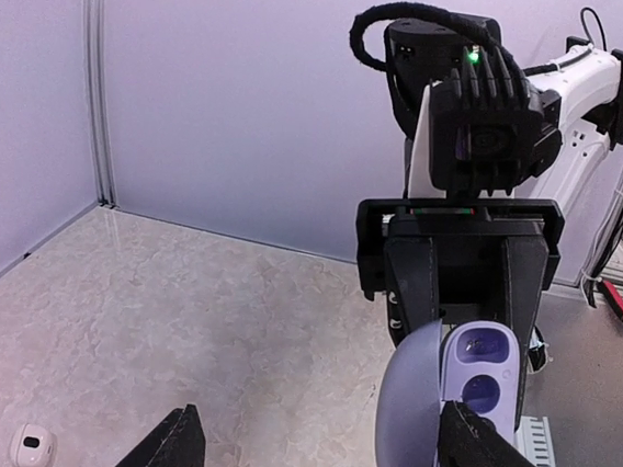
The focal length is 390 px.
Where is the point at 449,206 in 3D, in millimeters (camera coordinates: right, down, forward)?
(62, -12, 168)

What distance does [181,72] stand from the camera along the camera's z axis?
2.074ft

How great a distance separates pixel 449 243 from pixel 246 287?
440mm

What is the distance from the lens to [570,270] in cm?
63.1

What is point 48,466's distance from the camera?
27.7cm

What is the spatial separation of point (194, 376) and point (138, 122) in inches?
20.72

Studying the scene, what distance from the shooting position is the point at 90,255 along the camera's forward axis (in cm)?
58.4

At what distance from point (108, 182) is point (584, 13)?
96.7 cm

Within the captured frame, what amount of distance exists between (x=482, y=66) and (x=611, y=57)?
1.146ft

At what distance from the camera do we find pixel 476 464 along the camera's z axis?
67 mm

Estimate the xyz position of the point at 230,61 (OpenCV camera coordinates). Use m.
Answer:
(-0.137, -0.291, 0.605)

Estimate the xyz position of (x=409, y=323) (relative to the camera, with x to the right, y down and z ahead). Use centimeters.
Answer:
(3.7, 3.4, 13.9)

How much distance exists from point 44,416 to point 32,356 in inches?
3.89

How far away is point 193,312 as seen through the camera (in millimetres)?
505

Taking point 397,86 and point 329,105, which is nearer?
point 397,86

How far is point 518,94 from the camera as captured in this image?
9.5cm

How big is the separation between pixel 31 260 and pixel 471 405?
698mm

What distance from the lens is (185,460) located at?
0.082m

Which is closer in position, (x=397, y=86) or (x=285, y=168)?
(x=397, y=86)

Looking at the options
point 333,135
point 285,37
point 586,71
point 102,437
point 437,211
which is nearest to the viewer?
point 437,211

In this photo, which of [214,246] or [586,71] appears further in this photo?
[214,246]

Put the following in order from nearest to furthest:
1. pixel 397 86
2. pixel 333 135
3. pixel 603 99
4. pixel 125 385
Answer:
pixel 397 86 → pixel 603 99 → pixel 125 385 → pixel 333 135

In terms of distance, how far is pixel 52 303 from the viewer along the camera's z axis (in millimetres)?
476
